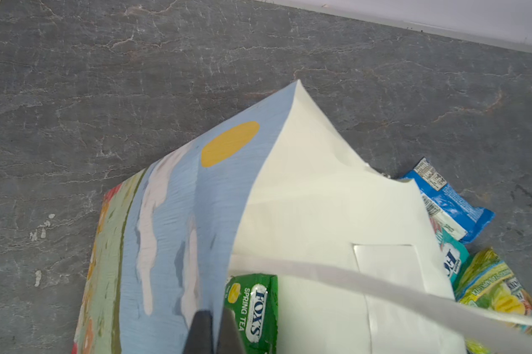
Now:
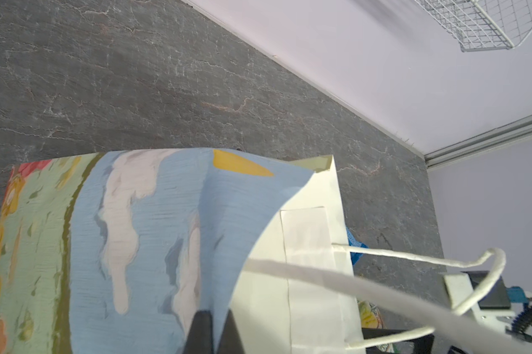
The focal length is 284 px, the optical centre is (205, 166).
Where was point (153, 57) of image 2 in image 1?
[184, 65]
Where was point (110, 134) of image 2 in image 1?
[157, 158]
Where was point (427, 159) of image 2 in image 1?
out of view
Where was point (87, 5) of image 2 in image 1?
[113, 38]
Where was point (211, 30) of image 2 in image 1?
[241, 9]
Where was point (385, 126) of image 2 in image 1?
[503, 38]
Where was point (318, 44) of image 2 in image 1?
out of view
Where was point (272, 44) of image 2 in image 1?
out of view
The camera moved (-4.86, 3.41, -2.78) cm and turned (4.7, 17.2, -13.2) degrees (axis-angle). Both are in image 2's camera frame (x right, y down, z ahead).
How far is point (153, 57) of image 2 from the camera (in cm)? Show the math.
In image 1: (184, 65)
Lens distortion: small, but non-square pixels can throw off triangulation
Depth by eye ≈ 46.2 cm
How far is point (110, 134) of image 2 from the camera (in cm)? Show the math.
In image 1: (157, 158)
Lens distortion: small
With the camera's turn undone = (157, 158) rotated by (-4.7, -17.2, 13.2) degrees = (63, 159)
Shift in x = 63 - 110 = -47 px
Pixels from centre = 63 - 205 = -142 px
Depth = (focal length × move right - pixels from centre × move ahead) / shift = (284 × (-4.86) - (-142) × (-2.78)) / (-47) = (-1380.24 - 394.76) / (-47) = -1775 / (-47) = 37.8 cm
